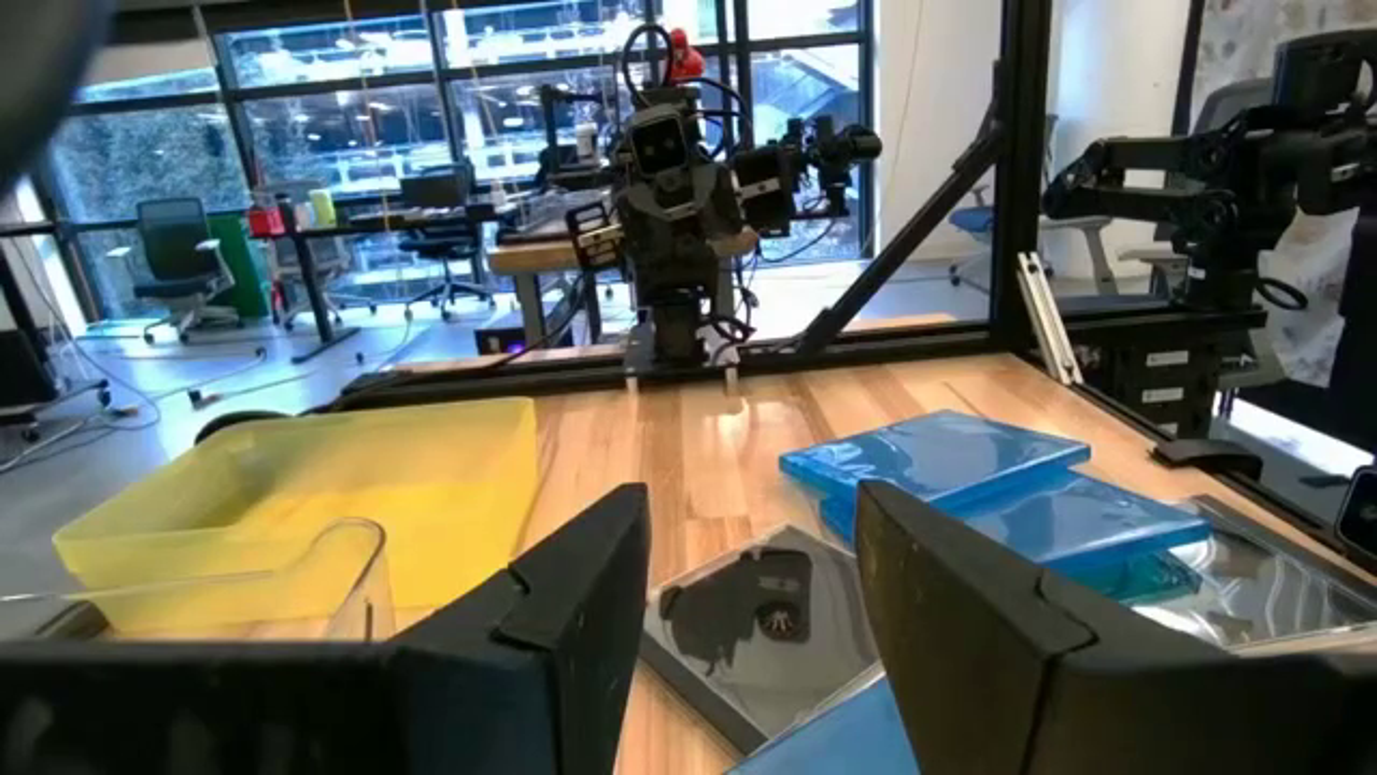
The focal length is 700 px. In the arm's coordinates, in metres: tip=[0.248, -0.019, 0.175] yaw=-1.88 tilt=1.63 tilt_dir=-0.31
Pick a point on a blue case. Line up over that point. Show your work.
Blue case: pixel (853, 741)
Spot straight below the gripper: below the picture
Error right in the picture ≈ 0.039 m
Error up in the picture ≈ 0.128 m
Picture right, in the arm's axes = (cos(yaw), sin(yaw)) = (cos(-1.88), sin(-1.88)) = (-0.304, -0.953)
Picture up, in the arm's axes = (-sin(yaw), cos(yaw)) = (0.953, -0.304)
Move = error right × picture right + error up × picture up = 0.039 × (-0.304, -0.953) + 0.128 × (0.953, -0.304) = (0.110, -0.076) m
Target = tip + move = (0.248, -0.019) + (0.110, -0.076) = (0.358, -0.095) m
Distance to move = √(0.110² + (-0.076)²) = 0.134 m
Lined up already (within 0.02 m)? 0.134 ≥ 0.02, so no
